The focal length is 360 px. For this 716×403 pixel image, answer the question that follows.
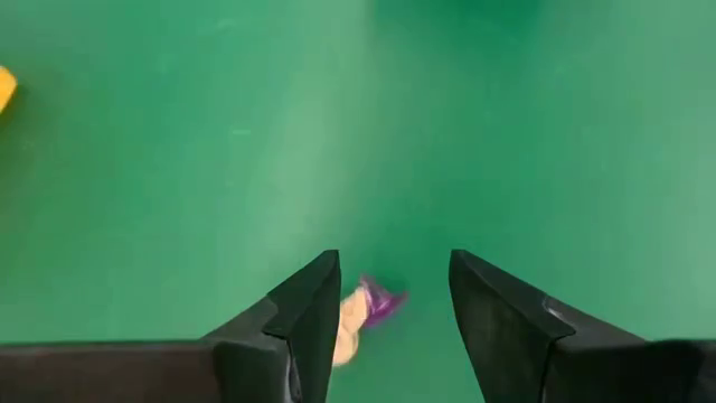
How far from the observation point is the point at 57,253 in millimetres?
161

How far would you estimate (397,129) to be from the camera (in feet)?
0.561

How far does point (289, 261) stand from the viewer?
0.531 feet

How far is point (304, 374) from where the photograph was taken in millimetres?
68

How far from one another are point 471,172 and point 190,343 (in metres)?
0.153

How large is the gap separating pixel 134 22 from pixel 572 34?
21.7cm

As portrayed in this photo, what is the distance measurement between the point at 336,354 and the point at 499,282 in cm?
9.3

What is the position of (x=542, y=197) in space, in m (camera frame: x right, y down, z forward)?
(0.085, -0.003, 0.169)

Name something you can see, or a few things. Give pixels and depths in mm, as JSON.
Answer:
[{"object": "small whitish-and-purple halloween trinket", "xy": [364, 310], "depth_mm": 155}]

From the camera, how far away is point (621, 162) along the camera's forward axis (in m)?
0.173

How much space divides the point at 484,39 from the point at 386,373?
0.164m

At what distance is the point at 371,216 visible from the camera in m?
0.166

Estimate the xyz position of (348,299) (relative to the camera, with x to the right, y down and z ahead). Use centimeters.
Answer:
(-0.6, 4.1, 15.7)

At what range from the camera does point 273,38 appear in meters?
0.176

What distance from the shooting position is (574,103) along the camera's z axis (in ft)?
0.577
